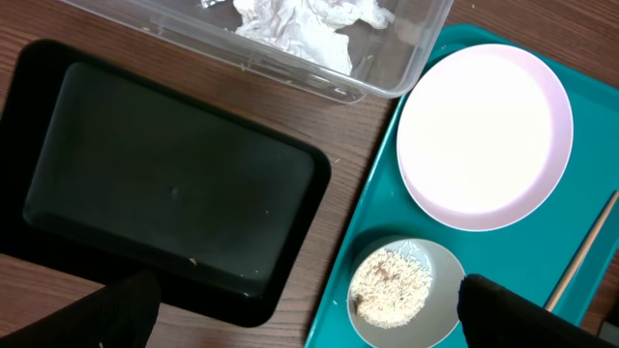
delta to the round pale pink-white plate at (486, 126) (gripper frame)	7.3 inches right, 1.0 inches down, 9.7 inches forward
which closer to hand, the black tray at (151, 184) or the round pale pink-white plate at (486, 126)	the black tray
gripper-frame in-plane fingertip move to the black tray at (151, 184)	6.2 inches left, 2.8 inches down
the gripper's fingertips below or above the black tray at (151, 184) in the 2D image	below
